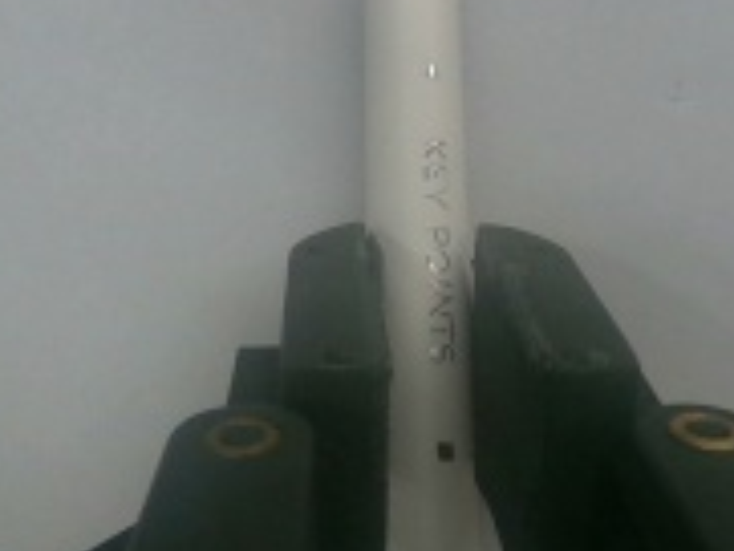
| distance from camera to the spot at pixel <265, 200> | 12.0 centimeters |
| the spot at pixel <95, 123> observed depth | 12.5 centimeters |
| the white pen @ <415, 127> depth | 10.1 centimeters |
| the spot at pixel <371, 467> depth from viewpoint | 7.7 centimeters |
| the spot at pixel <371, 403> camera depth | 7.6 centimeters |
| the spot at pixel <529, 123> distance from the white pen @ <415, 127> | 2.8 centimeters |
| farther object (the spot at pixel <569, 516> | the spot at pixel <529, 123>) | the spot at pixel <529, 123> |
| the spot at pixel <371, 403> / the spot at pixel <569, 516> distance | 2.0 centimeters |
